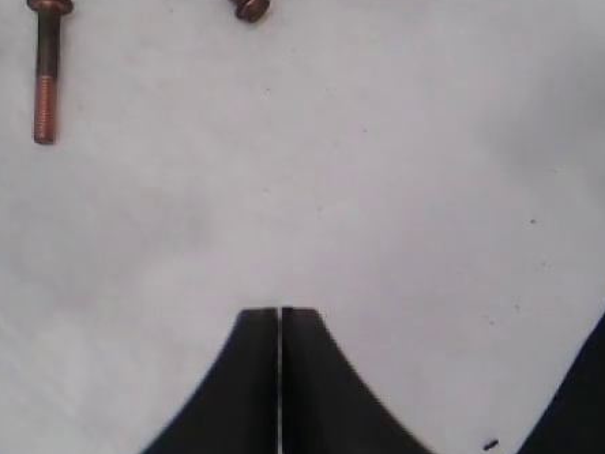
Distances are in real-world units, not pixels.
The vector from point (525, 173) to point (222, 441) has a length of 36.1 cm.
The distance between the lens and point (307, 304) is 34.4 cm.
As the crow flies, point (90, 108) to point (307, 304) is 14.8 cm.
The Euclidean distance from point (91, 315) to point (206, 212) measures 7.4 cm.
